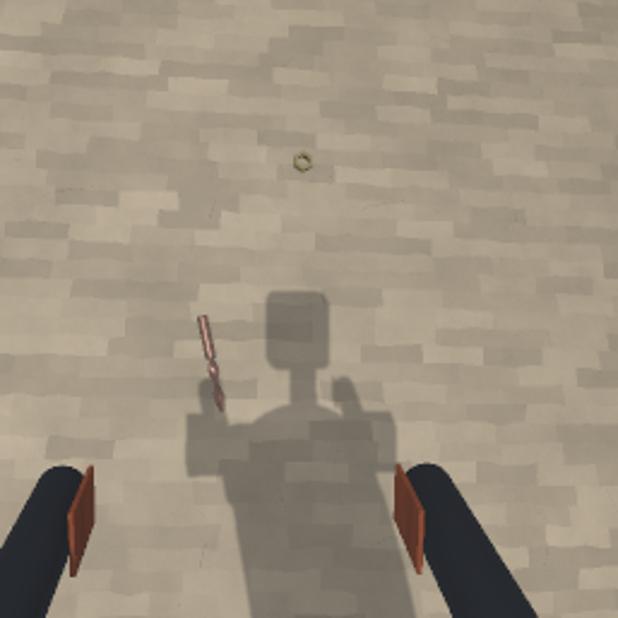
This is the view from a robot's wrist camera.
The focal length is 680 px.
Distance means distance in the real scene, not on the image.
The distance from the spot at [506, 268] to the spot at [30, 296] is 33.5 cm.
In camera coordinates, the spot at [208, 299] has a depth of 46.2 cm.
Seen from the camera, the spot at [30, 296] lies at a depth of 43.8 cm.
From the viewpoint of this photo, the spot at [506, 268] is 51.1 cm away.
From the look of it, the spot at [304, 268] is 48.0 cm from the camera.
From the viewpoint of this photo, the spot at [323, 385] is 47.0 cm away.
